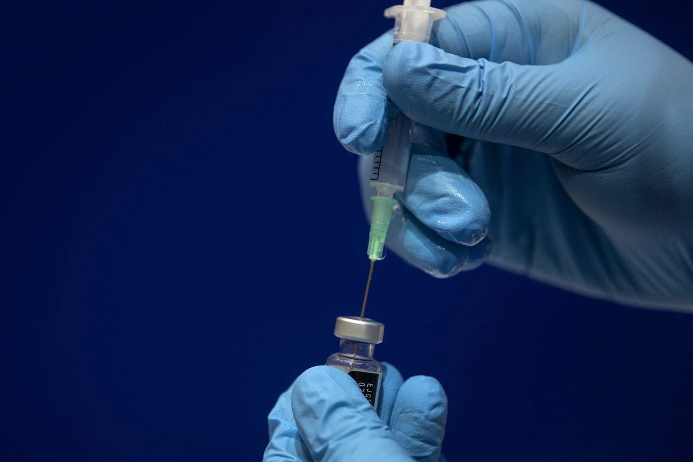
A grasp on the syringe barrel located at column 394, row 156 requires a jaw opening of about 0.9 cm.
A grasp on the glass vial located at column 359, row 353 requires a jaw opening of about 1.7 cm.
